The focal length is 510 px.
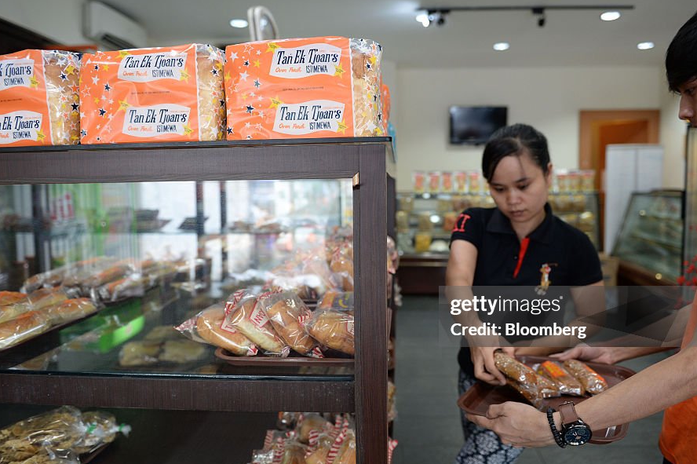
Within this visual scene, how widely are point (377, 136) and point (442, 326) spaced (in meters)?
0.96

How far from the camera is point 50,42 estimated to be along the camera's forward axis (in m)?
4.47

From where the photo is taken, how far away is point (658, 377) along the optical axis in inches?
37.2

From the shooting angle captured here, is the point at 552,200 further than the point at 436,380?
Yes

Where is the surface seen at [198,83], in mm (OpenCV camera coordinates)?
(-278, -276, 958)

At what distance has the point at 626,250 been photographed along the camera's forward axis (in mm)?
6612

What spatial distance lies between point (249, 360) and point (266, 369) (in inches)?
1.8

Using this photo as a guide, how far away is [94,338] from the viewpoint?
1281 mm

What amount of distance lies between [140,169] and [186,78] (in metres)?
0.19

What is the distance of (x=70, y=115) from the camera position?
3.33 ft

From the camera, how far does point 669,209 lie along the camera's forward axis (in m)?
5.74

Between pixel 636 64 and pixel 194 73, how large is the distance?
26.9 feet

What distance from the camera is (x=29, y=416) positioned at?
1.61 metres

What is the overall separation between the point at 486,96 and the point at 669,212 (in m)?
3.02

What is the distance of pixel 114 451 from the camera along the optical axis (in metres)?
1.38

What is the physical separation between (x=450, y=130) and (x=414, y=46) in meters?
1.59

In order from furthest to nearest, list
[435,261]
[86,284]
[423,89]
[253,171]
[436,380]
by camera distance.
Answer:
1. [423,89]
2. [435,261]
3. [436,380]
4. [86,284]
5. [253,171]

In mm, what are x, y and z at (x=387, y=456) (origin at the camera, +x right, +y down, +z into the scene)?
(72, 416, 954)

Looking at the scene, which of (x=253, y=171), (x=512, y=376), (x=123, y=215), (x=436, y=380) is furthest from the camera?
(x=436, y=380)

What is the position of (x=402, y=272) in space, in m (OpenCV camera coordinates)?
(0.68, 0.52, 6.50)

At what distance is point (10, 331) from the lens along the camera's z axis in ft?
3.75

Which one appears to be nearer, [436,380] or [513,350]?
[513,350]

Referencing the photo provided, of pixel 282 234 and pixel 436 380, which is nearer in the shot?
pixel 282 234
